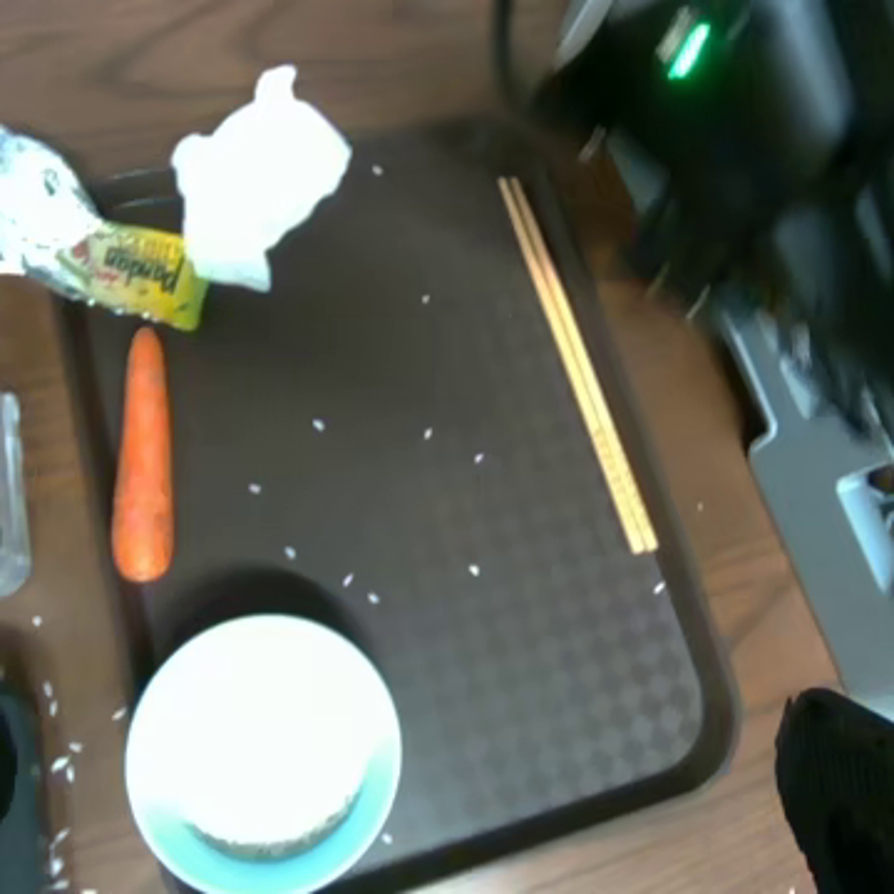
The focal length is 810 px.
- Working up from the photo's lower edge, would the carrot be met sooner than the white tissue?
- Yes.
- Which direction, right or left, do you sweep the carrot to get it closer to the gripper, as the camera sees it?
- Right.
